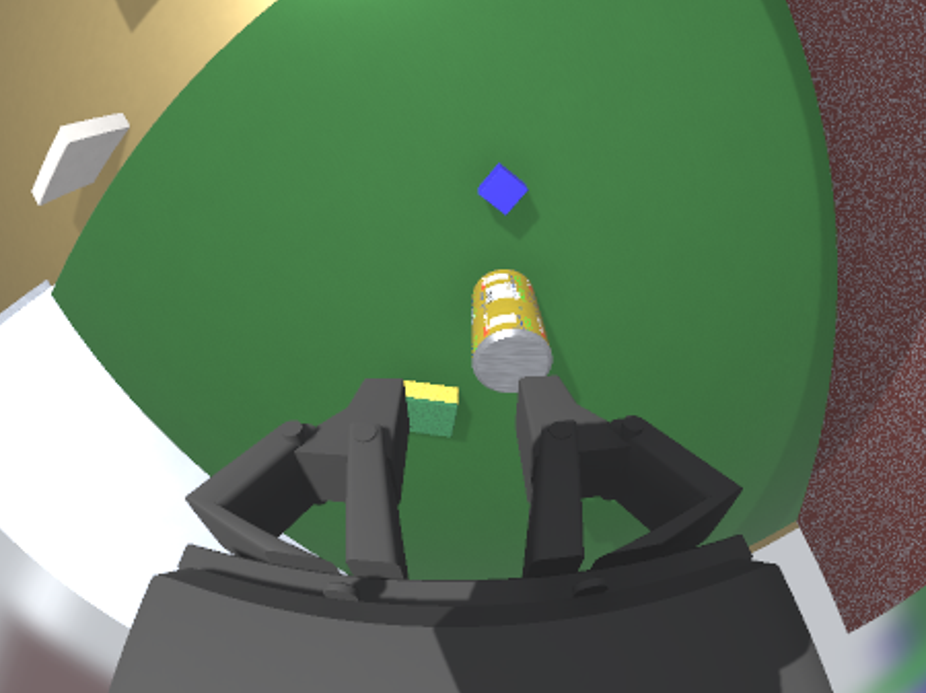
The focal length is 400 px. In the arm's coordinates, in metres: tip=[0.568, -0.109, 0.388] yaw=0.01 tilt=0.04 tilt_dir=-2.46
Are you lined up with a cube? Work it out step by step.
Cube: at (503, 188)
Where the gripper would land: (469, 173)
Gap right in the picture ≈ 0.030 m
Gap up in the picture ≈ -0.008 m
Picture right, in the arm's axes = (cos(yaw), sin(yaw)) = (cos(0.01), sin(0.01)) = (1.000, 0.010)
Picture up, in the arm's axes = (-sin(yaw), cos(yaw)) = (-0.010, 1.000)
Move = gap right * picture right + gap up * picture up = 0.030 * (1.000, 0.010) + (-0.008) * (-0.010, 1.000) = (0.030, -0.008) m
Target = tip + move = (0.568, -0.109) + (0.030, -0.008) = (0.598, -0.117) m
Distance to move = sqrt(0.030^2 + (-0.008)^2) = 0.031 m
Lined up (within 0.02 m)? 0.031 >= 0.02, so no
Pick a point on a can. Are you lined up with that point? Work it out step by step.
Can: at (507, 332)
Where the gripper would land: (469, 173)
Gap right in the picture ≈ 0.030 m
Gap up in the picture ≈ -0.100 m
Picture right, in the arm's axes = (cos(yaw), sin(yaw)) = (cos(0.01), sin(0.01)) = (1.000, 0.010)
Picture up, in the arm's axes = (-sin(yaw), cos(yaw)) = (-0.010, 1.000)
Move = gap right * picture right + gap up * picture up = 0.030 * (1.000, 0.010) + (-0.100) * (-0.010, 1.000) = (0.031, -0.100) m
Target = tip + move = (0.568, -0.109) + (0.031, -0.100) = (0.599, -0.209) m
Distance to move = sqrt(0.031^2 + (-0.100)^2) = 0.105 m
Lined up (within 0.02 m)? 0.105 >= 0.02, so no
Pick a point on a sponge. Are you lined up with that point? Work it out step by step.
Sponge: at (431, 408)
Where the gripper would land: (469, 173)
Gap right in the picture ≈ -0.045 m
Gap up in the picture ≈ -0.264 m
Picture right, in the arm's axes = (cos(yaw), sin(yaw)) = (cos(0.01), sin(0.01)) = (1.000, 0.010)
Picture up, in the arm's axes = (-sin(yaw), cos(yaw)) = (-0.010, 1.000)
Move = gap right * picture right + gap up * picture up = -0.045 * (1.000, 0.010) + (-0.264) * (-0.010, 1.000) = (-0.042, -0.264) m
Target = tip + move = (0.568, -0.109) + (-0.042, -0.264) = (0.526, -0.373) m
Distance to move = sqrt((-0.042)^2 + (-0.264)^2) = 0.267 m
Lined up (within 0.02 m)? 0.267 >= 0.02, so no
